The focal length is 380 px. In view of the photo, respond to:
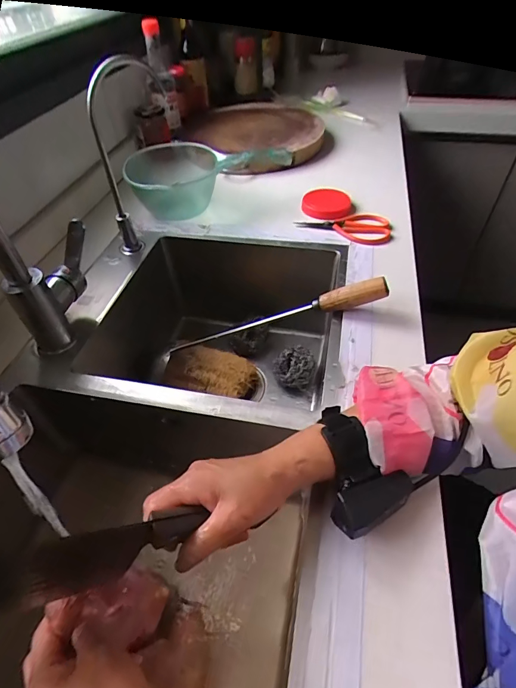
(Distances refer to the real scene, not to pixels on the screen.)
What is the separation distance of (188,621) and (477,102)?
1.20 meters

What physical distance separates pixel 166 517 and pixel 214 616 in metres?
0.24

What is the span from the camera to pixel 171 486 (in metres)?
0.29

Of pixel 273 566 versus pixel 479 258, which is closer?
pixel 273 566

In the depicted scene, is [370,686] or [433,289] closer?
[370,686]

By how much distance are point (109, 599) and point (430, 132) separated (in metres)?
1.27

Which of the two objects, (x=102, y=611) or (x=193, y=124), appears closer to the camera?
(x=102, y=611)

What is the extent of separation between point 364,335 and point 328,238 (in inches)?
8.66

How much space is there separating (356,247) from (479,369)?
34.9 cm

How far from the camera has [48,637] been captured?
26.6 cm

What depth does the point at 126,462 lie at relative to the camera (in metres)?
0.56

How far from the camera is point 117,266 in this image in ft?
2.03

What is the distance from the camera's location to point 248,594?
0.45m

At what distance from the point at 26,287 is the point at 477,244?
1.38 meters

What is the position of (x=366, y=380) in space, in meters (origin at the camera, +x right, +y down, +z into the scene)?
(0.101, 0.034, 0.355)

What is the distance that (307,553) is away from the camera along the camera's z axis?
1.220 feet

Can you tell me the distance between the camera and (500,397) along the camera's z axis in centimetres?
29.6

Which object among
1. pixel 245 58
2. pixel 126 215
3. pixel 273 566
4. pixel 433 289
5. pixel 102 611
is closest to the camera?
pixel 102 611

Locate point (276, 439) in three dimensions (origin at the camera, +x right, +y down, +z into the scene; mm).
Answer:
(20, 103, 414)

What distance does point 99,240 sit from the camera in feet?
2.34

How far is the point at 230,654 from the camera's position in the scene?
0.42m

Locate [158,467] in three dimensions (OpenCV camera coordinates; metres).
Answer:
(-0.143, 0.177, 0.551)

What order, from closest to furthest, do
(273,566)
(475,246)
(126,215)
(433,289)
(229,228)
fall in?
(273,566), (126,215), (229,228), (475,246), (433,289)
